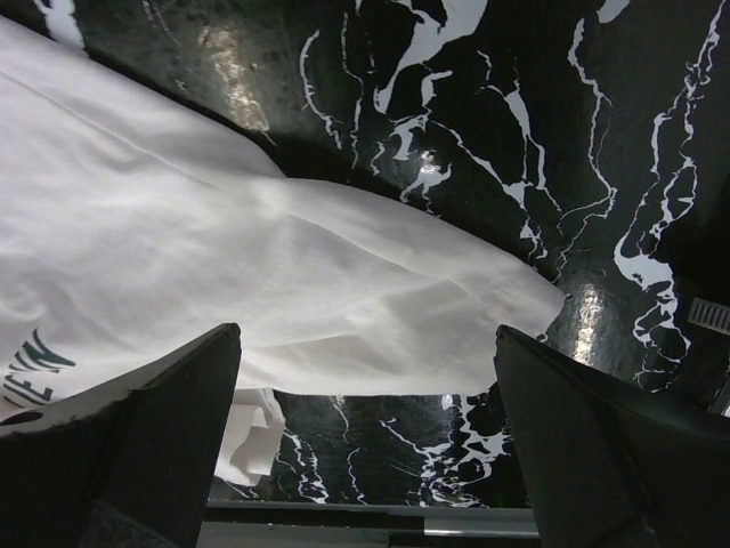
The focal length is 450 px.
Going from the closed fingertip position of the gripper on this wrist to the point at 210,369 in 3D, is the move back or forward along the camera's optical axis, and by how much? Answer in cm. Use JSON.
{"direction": "back", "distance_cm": 2.5}

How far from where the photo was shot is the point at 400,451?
305 millimetres

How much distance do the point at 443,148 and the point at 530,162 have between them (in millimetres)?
33

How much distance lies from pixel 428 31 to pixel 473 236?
0.257 feet

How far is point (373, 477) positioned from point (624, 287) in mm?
227

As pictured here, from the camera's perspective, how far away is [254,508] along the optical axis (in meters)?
0.391

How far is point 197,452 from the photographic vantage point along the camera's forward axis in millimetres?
115

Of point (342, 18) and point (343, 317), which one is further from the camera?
point (343, 317)

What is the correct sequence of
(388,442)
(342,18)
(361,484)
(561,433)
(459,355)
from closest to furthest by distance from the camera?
(561,433) → (342,18) → (459,355) → (388,442) → (361,484)

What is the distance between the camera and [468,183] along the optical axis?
17.4cm

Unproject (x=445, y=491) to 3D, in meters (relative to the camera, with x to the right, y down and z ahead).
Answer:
(0.058, 0.161, 0.337)

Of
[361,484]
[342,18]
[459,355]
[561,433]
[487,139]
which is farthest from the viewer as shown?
[361,484]

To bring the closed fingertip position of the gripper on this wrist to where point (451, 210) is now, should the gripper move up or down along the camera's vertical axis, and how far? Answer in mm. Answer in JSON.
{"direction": "up", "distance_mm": 47}

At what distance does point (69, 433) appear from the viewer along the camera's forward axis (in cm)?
6.7

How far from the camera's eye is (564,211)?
0.177 metres

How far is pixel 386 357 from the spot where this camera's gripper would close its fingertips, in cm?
5.9

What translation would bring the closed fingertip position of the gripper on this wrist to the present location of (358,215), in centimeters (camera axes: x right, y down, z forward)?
(-0.2, -4.3, 1.9)

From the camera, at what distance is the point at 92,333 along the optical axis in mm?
205

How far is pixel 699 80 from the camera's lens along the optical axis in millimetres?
143

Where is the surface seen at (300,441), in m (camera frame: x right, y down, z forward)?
(-0.048, 0.112, 0.308)

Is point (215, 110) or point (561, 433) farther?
point (215, 110)

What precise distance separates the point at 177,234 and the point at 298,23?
98mm

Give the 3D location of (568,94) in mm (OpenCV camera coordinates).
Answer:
(67, -62, 149)

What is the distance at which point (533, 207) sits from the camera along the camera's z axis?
0.178 m

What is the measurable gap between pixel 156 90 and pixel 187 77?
0.014m

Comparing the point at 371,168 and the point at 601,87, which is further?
the point at 371,168

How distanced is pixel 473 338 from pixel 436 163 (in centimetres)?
7.7
